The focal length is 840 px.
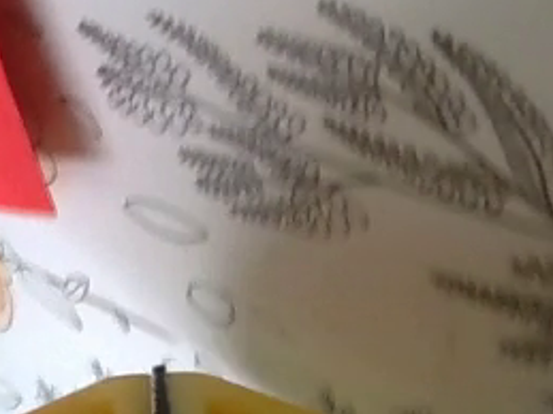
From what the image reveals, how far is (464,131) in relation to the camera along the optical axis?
0.221 feet

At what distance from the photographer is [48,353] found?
12.8 cm

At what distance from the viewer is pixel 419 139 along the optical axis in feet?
0.229

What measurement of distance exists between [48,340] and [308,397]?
4.7 cm

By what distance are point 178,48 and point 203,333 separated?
38 millimetres

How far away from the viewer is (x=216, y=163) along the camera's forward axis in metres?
0.084

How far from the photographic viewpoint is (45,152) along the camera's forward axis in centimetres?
10.0

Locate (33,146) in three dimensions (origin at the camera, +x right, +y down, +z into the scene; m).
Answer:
(-0.030, -0.007, 0.100)

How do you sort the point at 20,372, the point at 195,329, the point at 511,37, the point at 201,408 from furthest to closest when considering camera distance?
the point at 20,372 → the point at 195,329 → the point at 201,408 → the point at 511,37

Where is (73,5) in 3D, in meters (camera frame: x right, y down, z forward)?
(-0.021, -0.021, 0.083)

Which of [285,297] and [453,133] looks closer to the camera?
[453,133]

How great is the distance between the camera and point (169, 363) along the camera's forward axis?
110 mm

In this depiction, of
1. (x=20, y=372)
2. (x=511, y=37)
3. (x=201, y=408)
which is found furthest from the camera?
(x=20, y=372)

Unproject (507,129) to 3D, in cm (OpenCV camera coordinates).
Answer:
(1.7, -0.6, 6.5)

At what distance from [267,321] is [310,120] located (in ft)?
0.092

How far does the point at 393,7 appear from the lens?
0.210 feet

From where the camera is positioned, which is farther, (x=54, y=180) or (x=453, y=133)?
(x=54, y=180)

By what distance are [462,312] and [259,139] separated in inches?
0.92

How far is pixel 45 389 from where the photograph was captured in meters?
0.136

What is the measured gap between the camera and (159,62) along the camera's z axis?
81 millimetres

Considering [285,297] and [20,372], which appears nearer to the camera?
[285,297]

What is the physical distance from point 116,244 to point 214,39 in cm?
3.6
